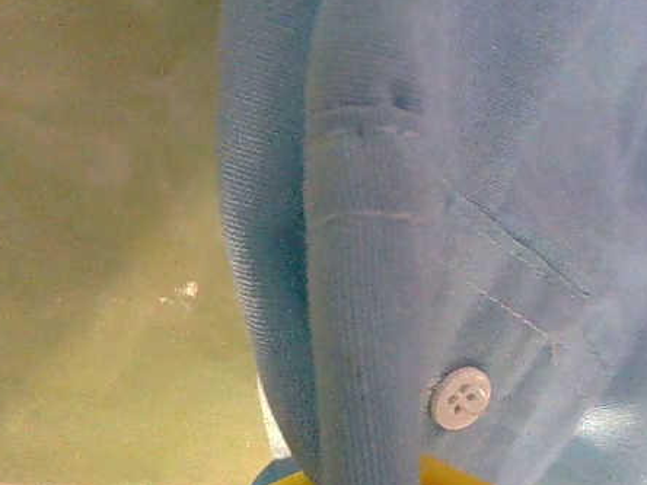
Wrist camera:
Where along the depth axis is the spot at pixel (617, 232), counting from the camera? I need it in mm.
145 millimetres

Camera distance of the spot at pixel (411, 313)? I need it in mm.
68 millimetres

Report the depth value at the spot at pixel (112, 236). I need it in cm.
11.3 centimetres

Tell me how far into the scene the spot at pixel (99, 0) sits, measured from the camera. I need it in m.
0.098 metres

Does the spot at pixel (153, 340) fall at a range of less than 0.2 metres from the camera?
yep

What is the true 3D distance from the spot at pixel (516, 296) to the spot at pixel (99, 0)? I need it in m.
0.106 metres

